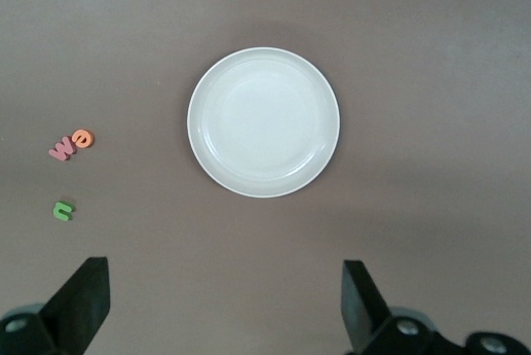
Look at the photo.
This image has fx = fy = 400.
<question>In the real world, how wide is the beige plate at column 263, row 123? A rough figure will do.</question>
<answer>approx. 199 mm</answer>
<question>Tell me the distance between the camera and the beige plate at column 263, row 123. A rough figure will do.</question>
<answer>approx. 539 mm</answer>
